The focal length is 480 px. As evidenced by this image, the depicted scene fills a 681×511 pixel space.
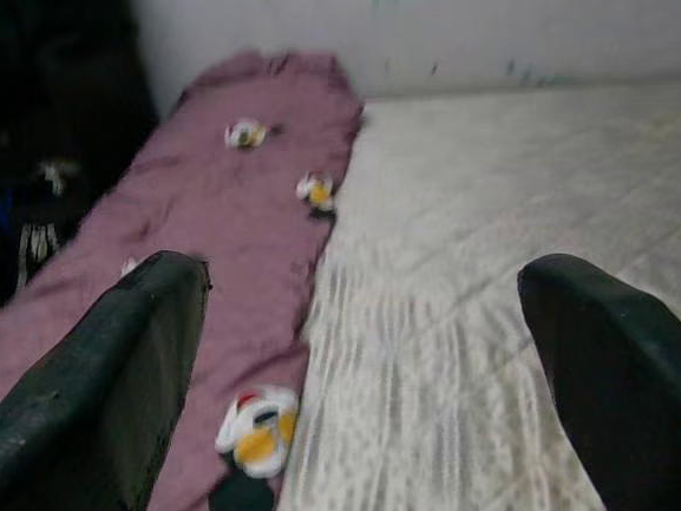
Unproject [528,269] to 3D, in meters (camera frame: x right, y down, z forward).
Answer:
(0.039, 0.003, 0.103)

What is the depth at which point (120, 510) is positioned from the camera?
0.220 feet

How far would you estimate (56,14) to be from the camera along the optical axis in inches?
37.21

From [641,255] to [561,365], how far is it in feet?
2.254

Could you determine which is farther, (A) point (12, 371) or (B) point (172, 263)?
(A) point (12, 371)

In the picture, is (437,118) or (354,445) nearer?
(354,445)

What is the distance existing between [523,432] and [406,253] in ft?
1.039

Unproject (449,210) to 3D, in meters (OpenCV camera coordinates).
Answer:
(0.181, -0.075, 0.814)

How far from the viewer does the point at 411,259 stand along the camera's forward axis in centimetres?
72.1

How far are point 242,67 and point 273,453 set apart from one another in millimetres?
1009

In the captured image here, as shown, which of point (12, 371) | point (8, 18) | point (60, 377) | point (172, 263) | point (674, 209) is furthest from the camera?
point (8, 18)

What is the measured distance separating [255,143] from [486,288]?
2.046 feet

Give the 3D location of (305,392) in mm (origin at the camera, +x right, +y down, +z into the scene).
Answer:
(-41, 156, 554)

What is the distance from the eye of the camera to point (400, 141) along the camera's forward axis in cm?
104.4

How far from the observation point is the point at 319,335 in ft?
2.034

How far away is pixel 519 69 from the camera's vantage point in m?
1.196

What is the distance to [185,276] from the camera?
90 millimetres

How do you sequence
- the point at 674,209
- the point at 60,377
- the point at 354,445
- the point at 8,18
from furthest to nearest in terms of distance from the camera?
the point at 8,18, the point at 674,209, the point at 354,445, the point at 60,377

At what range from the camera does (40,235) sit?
3.748 feet

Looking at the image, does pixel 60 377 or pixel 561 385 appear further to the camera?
pixel 561 385

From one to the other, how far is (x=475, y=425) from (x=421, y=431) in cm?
5.4

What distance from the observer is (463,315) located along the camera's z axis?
62.0 cm

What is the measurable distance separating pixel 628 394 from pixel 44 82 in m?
1.201
